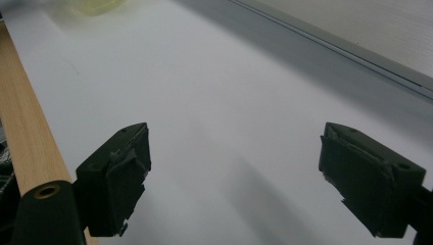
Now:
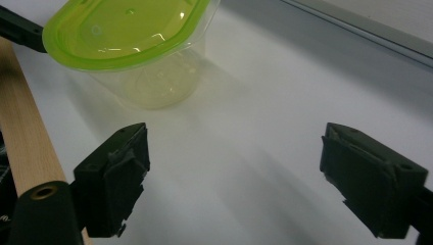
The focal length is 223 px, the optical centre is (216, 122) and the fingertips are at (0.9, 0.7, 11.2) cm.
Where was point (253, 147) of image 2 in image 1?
[246, 153]
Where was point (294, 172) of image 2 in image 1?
[284, 177]
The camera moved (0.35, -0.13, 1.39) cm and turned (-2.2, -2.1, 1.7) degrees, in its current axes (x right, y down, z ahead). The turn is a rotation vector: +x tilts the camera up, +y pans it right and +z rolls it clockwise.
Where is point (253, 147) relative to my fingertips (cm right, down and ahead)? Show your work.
Same point in image 1: (246, 153)
Lens distortion: small
Without the rotation = (246, 153) rotated by (2.2, 2.1, -1.7) degrees = (255, 143)
Parallax in y = 143 − 147 = -4 px, too small to triangulate
Depth ≈ 14.7 cm
Right of the camera = (x − centre x) × depth ÷ focal length = (253 − 216) × 14.7 ÷ 223 = 2.4 cm
Down from the camera = (y − centre y) × depth ÷ focal length = (147 − 122) × 14.7 ÷ 223 = 1.6 cm
Offset = (right, down, depth) − fingertips = (2.4, 1.6, 14.7) − (0.9, 0.7, 11.2) = (1.5, 0.9, 3.5) cm
Between the fingers? no
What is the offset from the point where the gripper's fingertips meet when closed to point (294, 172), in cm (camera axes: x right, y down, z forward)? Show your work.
Same point in image 1: (284, 177)
Lens distortion: small
Without the rotation = (284, 177) rotated by (2.2, 2.1, -1.7) degrees = (294, 166)
Parallax in y = 166 − 172 = -6 px, too small to triangulate
Depth ≈ 13.5 cm
Right of the camera = (x − centre x) × depth ÷ focal length = (294 − 216) × 13.5 ÷ 223 = 4.7 cm
Down from the camera = (y − centre y) × depth ÷ focal length = (172 − 122) × 13.5 ÷ 223 = 3.0 cm
Offset = (right, down, depth) − fingertips = (4.7, 3.0, 13.5) − (0.9, 0.7, 11.2) = (3.8, 2.3, 2.3) cm
Between the fingers? no
